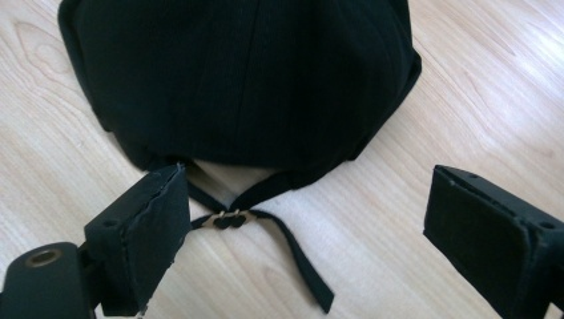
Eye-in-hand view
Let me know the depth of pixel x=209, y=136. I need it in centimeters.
14
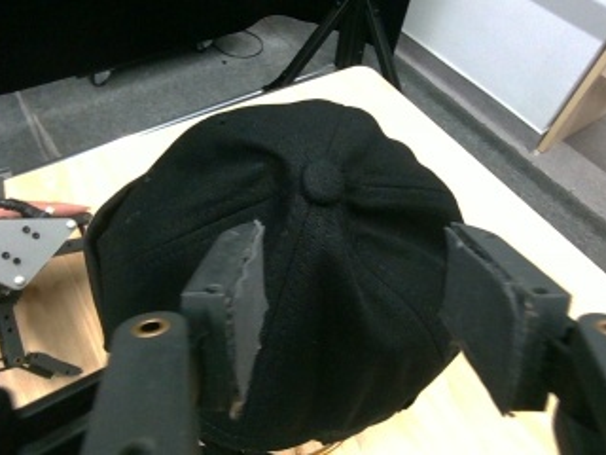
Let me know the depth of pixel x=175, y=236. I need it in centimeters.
16
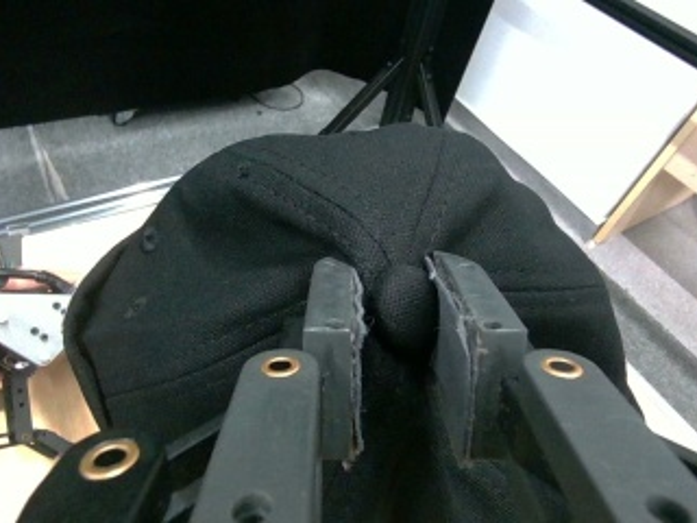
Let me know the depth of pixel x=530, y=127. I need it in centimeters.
161
